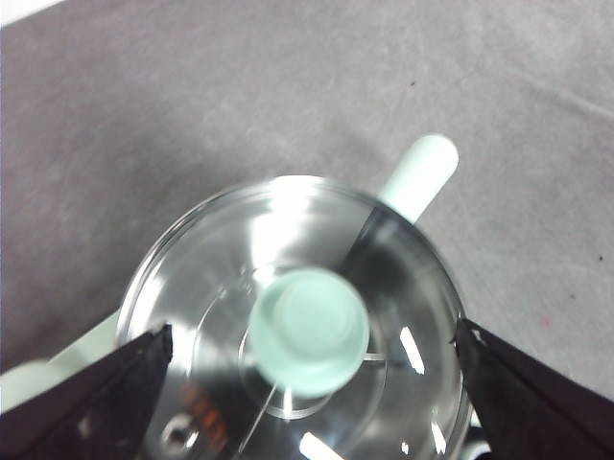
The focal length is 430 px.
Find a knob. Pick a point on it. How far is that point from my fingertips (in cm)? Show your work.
Where the fingertips would meet: at (317, 334), depth: about 12.3 cm
Knob: at (309, 331), depth: about 15.6 cm
Forward = object depth - fingertip depth = 15.6 - 12.3 = 3.3 cm
Right of the fingertips: about -0.3 cm
Down from the fingertips: about 0.7 cm
Straight-line distance = sqrt(forward^2 + right^2 + down^2) = sqrt(3.3^2 + (-0.3)^2 + 0.7^2) = 3.4 cm
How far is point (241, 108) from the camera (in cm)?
40.8
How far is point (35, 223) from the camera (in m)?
0.342
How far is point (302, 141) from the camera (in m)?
0.403
